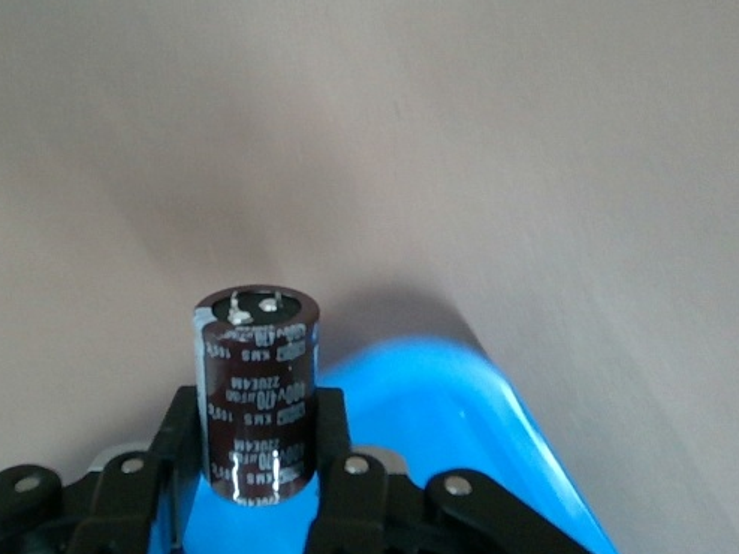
End to end, the dark brown electrolytic capacitor seen at 255,381 spans about 5.3 centimeters.
The dark brown electrolytic capacitor seen at 255,381 is approximately 2.8 centimeters in width.
Seen from the camera, the dark brown electrolytic capacitor seen at 255,381 lies at a depth of 13.1 centimeters.
The camera's distance to the tray seen at 468,442 comes out to 23.1 centimeters.
